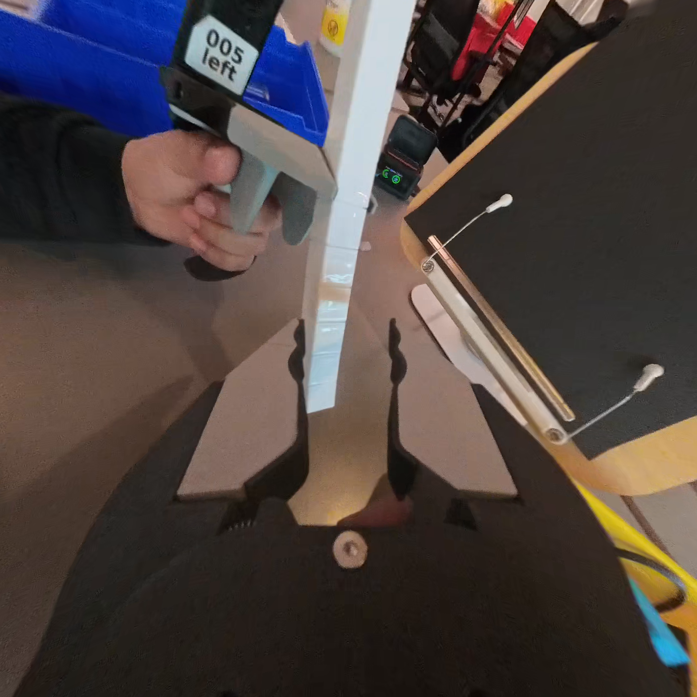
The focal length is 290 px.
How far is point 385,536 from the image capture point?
0.051 m

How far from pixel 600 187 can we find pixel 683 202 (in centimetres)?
5.4

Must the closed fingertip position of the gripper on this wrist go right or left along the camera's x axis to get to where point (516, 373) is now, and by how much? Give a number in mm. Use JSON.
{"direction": "right", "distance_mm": 155}

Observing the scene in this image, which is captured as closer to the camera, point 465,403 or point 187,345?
point 465,403

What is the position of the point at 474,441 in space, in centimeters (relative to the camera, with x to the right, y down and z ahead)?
(3.2, 2.4, 7.4)

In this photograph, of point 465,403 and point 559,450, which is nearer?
point 465,403

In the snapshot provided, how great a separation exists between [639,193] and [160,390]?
41.4 cm

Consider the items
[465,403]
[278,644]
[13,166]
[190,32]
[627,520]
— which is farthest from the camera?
[627,520]

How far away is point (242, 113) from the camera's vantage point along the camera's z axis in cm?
13.6

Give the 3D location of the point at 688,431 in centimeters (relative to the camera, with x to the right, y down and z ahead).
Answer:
(26.5, 6.5, 22.8)

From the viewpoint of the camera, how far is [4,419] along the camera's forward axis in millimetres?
191

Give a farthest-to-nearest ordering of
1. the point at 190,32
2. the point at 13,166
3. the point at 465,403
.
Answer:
the point at 13,166
the point at 190,32
the point at 465,403

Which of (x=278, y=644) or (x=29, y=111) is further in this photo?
(x=29, y=111)

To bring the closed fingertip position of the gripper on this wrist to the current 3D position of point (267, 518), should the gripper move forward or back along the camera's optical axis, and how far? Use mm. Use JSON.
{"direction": "back", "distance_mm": 95}

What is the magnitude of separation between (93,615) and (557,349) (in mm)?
317

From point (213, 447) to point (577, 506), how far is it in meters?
0.081

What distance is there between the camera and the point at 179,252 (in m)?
0.299

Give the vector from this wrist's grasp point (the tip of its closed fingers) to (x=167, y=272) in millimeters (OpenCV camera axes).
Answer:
(-175, -59, 131)

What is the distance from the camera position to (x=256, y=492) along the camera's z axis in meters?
0.064

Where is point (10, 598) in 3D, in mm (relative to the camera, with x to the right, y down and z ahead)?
(-185, 137, 160)

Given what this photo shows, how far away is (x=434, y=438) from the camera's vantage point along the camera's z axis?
0.243 feet

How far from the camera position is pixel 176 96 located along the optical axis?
150 mm

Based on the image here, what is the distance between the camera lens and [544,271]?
0.263 meters

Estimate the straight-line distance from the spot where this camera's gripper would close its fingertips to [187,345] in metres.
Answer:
0.178

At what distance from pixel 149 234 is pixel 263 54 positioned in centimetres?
35.1

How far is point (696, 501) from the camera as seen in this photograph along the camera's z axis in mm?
440

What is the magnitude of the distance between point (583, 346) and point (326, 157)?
0.259 meters
